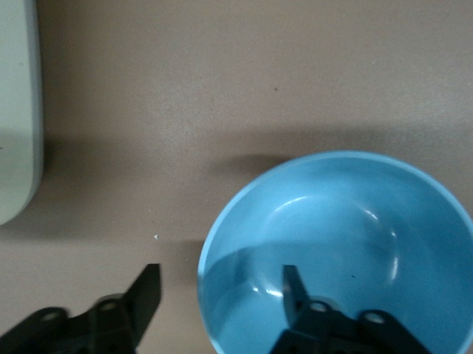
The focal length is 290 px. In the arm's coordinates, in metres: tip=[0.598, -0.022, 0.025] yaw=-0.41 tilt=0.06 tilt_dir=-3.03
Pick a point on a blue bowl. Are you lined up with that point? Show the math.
Blue bowl: pixel (341, 243)
Spot straight below the gripper: (220, 288)
Gap right in the image ≈ 0.075 m
Gap up in the image ≈ 0.017 m
Image right, in the arm's axes = (cos(yaw), sin(yaw)) = (cos(-0.41), sin(-0.41)) = (0.917, -0.399)
Image up, in the arm's axes = (-sin(yaw), cos(yaw)) = (0.399, 0.917)
Move = gap right × image right + gap up × image up = 0.075 × (0.917, -0.399) + 0.017 × (0.399, 0.917) = (0.076, -0.014) m
Goal = tip + move = (0.598, -0.022) + (0.076, -0.014) = (0.674, -0.036) m
Distance to move = √(0.076² + (-0.014)²) = 0.077 m
Lined up (within 0.02 m)? 0.077 ≥ 0.02, so no
